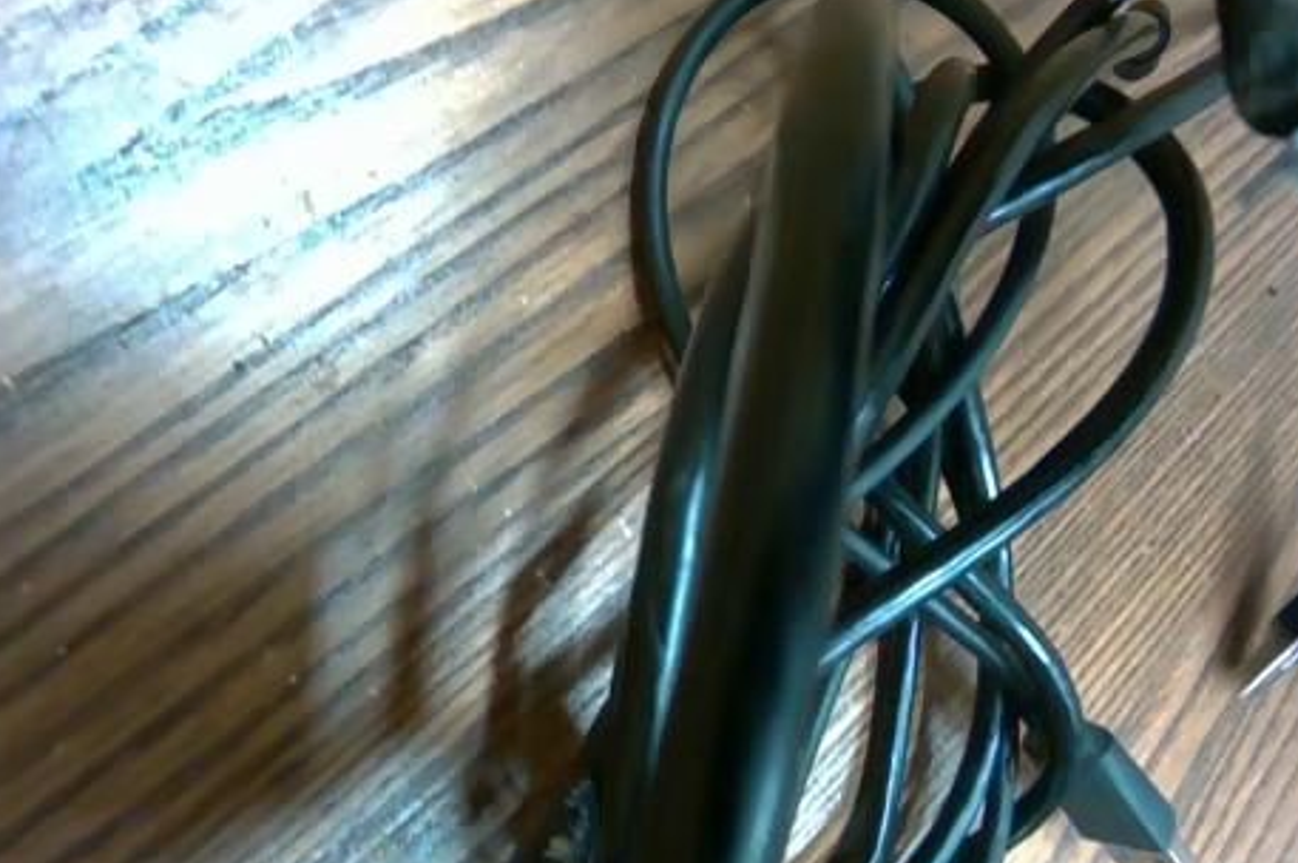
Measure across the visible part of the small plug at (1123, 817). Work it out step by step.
Actual size ≈ 1.5 cm
Endpoints: (1094, 842), (1158, 789)
Apparent size = √((1158 - 1094)² + (842 - 789)²) = 83 px
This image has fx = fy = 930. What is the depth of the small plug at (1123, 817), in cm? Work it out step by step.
Distance from the camera = focal length × actual size / apparent size = 930 × 1.5 / 83 = 16.8 cm
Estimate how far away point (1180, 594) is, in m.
0.18
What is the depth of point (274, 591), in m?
0.10
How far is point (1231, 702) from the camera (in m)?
0.19
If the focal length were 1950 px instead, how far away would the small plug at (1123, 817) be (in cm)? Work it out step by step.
Distance from the camera = focal length × actual size / apparent size = 1950 × 1.5 / 83 = 35.2 cm
